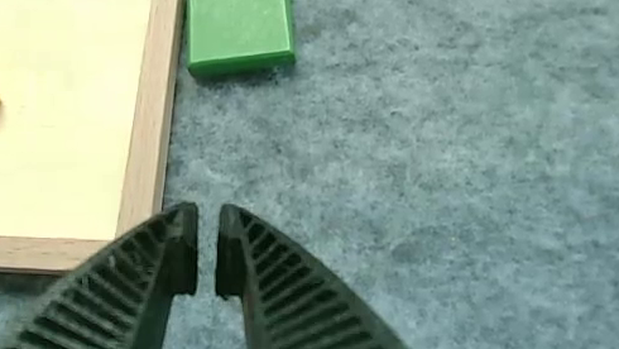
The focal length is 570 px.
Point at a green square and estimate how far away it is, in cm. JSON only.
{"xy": [239, 15], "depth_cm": 18.8}
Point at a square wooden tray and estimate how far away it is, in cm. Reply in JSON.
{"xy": [71, 28], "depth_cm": 20.7}
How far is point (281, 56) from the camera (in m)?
0.18
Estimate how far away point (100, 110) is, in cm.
19.1
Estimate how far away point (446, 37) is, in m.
0.18
